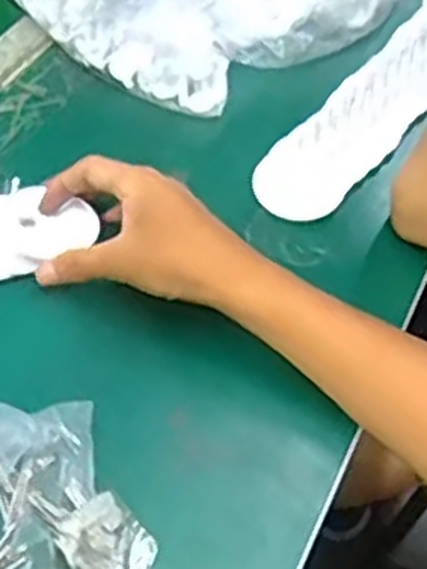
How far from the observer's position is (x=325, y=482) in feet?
1.52

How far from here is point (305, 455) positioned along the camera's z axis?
0.47 m

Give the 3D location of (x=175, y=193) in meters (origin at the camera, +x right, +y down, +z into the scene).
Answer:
(-0.022, -0.052, 0.510)

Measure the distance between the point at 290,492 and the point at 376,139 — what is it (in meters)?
0.29

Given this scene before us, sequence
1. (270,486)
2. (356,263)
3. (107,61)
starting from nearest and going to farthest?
(270,486), (356,263), (107,61)

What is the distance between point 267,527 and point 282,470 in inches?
1.29

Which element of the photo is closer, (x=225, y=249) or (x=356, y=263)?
(x=225, y=249)

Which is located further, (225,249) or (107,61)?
(107,61)

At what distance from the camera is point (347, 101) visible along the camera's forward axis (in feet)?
2.11

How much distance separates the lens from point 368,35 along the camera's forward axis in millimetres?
740

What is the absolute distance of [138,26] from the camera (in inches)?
26.48

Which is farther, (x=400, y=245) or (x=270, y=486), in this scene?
(x=400, y=245)

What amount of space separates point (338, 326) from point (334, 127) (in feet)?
0.69

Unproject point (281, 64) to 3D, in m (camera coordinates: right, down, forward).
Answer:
(0.054, -0.175, 0.700)

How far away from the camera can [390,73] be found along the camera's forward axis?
0.67 metres

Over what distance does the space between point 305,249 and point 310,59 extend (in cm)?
20.9

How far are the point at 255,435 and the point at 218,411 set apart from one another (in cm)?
2.6

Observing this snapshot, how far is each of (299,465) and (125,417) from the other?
0.335ft

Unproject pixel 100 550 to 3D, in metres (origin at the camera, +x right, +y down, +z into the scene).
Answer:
(-0.054, 0.128, 0.423)

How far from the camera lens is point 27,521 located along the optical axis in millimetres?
443

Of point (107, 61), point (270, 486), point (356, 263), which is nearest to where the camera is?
point (270, 486)

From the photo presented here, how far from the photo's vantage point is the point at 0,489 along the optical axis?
451mm

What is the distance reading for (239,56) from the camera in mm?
697
